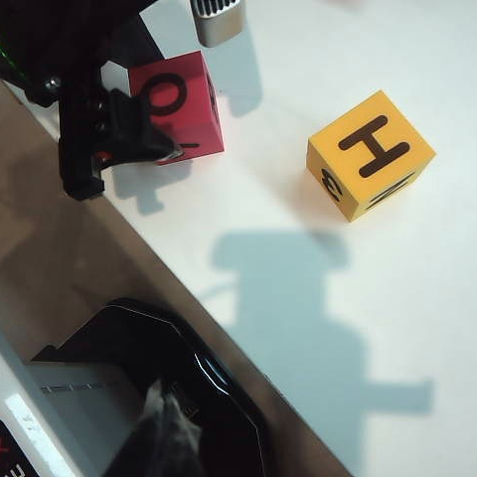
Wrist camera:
Where's the yellow block near 370,153 relative to the claw, left or right? Answer: right
How deep is the yellow block near 370,153 relative to the fingertips, in the gripper's pointing direction (centimeters)? Number only. Answer: 18.5
